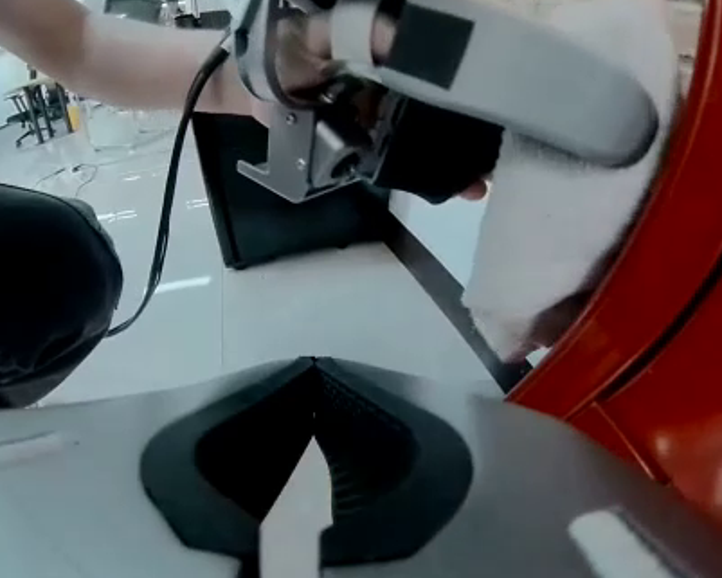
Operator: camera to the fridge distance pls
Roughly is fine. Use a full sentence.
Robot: The camera can't see the fridge from here.
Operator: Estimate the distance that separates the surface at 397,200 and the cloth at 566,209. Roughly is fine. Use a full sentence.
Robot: The direct distance between the surface at 397,200 and the cloth at 566,209 works out to 518 mm.
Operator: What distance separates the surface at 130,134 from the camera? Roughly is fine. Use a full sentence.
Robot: The z-distance from the camera to the surface at 130,134 is 1360 mm.
